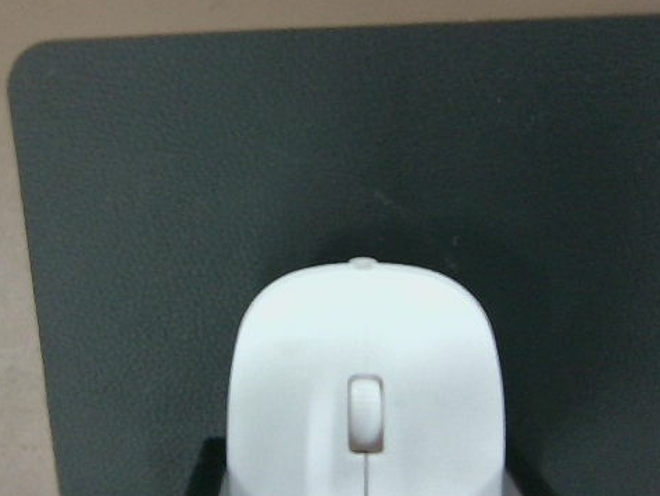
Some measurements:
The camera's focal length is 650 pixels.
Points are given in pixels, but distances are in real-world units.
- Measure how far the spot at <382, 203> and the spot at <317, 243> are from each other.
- roughly 1.8cm
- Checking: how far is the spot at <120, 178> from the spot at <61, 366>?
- roughly 5.0cm
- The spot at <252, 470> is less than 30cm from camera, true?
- yes
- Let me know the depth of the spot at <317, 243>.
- roughly 15.6cm
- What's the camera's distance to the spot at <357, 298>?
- roughly 13.9cm
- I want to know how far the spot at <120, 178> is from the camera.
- roughly 15.1cm
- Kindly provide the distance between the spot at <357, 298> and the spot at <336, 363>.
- roughly 1.5cm
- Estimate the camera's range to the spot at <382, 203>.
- roughly 15.4cm
